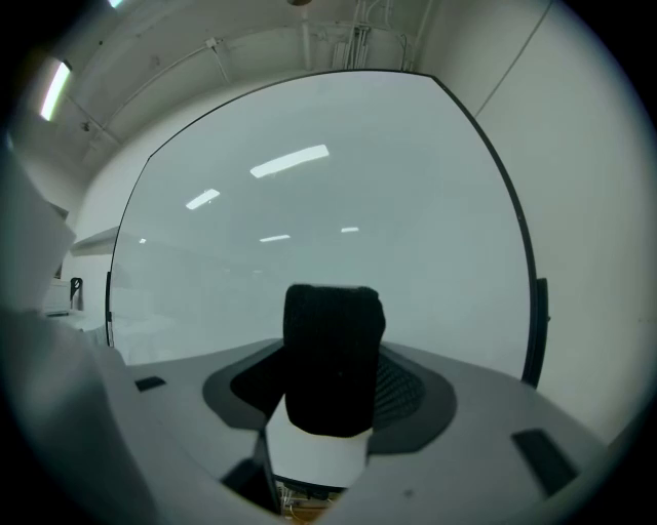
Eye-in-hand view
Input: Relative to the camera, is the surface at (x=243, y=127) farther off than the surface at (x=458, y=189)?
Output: yes
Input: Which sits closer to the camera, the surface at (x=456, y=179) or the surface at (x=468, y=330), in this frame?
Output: surface at (x=468, y=330)
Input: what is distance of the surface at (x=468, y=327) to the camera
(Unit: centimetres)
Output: 32.7
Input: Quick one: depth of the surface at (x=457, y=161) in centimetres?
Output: 44.6
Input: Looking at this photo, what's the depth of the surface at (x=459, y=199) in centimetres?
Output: 41.8
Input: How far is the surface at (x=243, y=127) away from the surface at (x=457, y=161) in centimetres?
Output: 98.3
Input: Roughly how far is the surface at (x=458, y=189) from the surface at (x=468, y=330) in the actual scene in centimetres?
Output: 46.5
